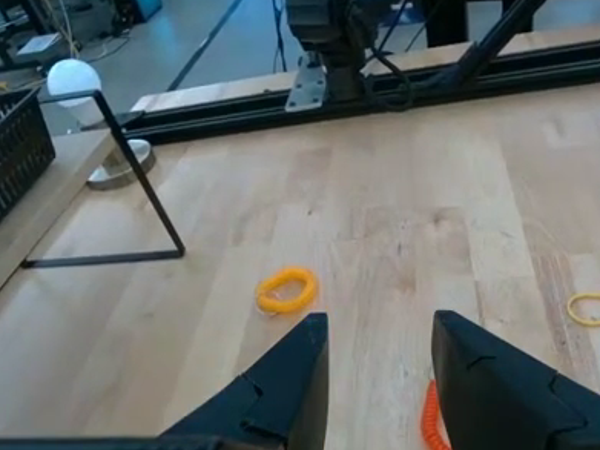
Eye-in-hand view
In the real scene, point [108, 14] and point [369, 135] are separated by 182.5 inches, point to point.
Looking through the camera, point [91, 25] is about 179.4 inches away.
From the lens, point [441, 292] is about 15.5 inches away.
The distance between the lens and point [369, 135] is 23.9 inches.
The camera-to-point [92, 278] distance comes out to 20.7 inches.
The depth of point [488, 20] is 33.5 inches.
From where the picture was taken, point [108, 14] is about 178.1 inches away.
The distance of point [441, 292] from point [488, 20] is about 25.5 inches.
